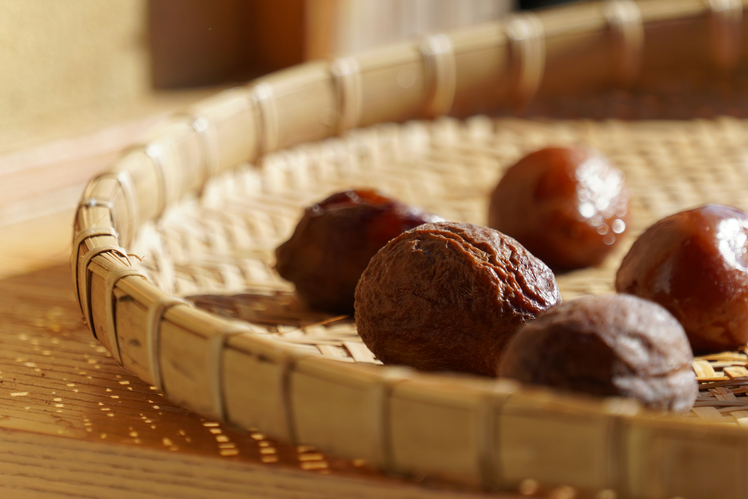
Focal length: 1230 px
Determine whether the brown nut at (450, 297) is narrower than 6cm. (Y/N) Y
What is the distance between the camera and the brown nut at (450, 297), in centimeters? 26.1cm
